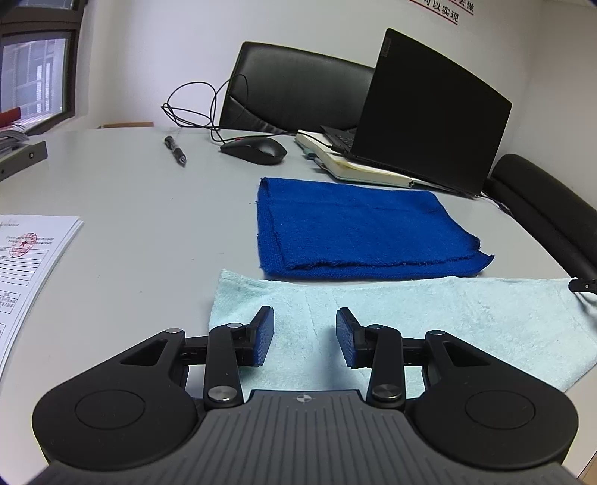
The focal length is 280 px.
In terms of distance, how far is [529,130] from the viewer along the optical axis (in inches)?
67.98

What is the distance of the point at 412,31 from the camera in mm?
1329

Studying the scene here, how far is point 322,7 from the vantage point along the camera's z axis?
3.899 ft

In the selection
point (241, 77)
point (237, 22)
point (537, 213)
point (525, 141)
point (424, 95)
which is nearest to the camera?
point (424, 95)

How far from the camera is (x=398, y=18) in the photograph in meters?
1.27

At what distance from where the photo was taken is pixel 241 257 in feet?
0.73

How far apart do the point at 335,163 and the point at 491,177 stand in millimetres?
2277

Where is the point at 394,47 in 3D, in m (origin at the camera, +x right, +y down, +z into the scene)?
(0.129, -0.290, 0.320)

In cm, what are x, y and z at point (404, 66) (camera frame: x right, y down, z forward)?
(14.7, -26.7, 33.9)

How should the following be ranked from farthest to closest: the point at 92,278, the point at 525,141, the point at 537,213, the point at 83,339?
the point at 525,141 → the point at 537,213 → the point at 92,278 → the point at 83,339

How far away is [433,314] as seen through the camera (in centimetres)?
19.8

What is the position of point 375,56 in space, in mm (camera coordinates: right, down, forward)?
(432, -1172, 1419)

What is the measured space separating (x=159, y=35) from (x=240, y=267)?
1.68 meters

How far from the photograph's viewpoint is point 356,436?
46 millimetres

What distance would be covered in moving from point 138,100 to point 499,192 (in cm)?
266.4

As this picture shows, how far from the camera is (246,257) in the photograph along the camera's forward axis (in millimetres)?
224

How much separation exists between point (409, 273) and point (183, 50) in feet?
5.50

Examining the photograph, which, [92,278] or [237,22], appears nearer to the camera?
[92,278]

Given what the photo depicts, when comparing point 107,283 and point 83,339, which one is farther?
point 107,283

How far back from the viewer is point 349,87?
0.83 metres

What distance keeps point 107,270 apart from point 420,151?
0.46m

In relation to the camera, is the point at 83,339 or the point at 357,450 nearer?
the point at 357,450

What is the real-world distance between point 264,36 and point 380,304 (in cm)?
164.2
